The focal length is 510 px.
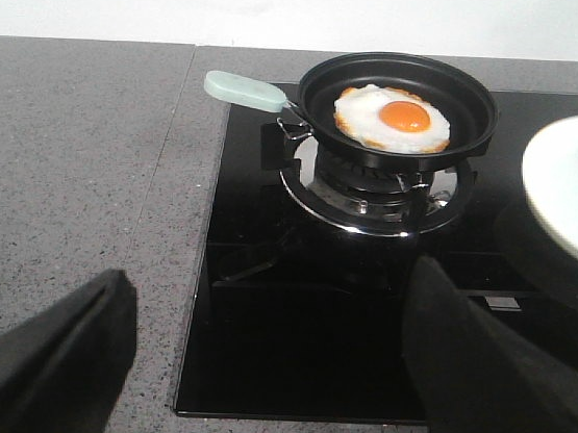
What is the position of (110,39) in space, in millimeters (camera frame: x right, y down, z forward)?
(-240, -240, 681)

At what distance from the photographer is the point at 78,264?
0.397m

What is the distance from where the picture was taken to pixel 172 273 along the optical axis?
395 millimetres

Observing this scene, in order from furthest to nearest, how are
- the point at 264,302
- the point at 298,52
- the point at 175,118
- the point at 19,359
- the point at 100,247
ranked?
the point at 298,52 > the point at 175,118 > the point at 100,247 > the point at 264,302 > the point at 19,359

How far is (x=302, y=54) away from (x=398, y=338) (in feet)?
1.451

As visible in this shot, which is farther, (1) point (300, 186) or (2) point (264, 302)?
(1) point (300, 186)

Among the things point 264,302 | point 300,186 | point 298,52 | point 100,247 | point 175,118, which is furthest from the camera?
point 298,52

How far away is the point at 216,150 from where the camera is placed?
51.3 centimetres

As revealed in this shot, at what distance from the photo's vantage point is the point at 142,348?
0.346 metres

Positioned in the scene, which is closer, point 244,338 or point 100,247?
point 244,338

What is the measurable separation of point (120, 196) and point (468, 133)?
30.3 centimetres

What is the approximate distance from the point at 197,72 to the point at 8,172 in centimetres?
25.4

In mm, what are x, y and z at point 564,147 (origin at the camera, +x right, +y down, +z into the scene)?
(263, -66, 491)

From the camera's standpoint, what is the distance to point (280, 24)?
2.177 ft

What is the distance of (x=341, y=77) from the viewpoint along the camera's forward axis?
47.2cm

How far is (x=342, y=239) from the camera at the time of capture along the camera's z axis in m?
0.421

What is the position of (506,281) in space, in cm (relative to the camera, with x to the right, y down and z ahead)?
(16.6, 4.9, 39.6)

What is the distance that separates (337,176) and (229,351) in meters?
0.176

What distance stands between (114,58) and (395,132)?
41.0cm

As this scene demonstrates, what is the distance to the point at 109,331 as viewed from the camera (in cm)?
9.9

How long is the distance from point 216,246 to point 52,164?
0.194 meters

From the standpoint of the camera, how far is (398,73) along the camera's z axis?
1.577ft

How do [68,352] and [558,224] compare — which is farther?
[558,224]
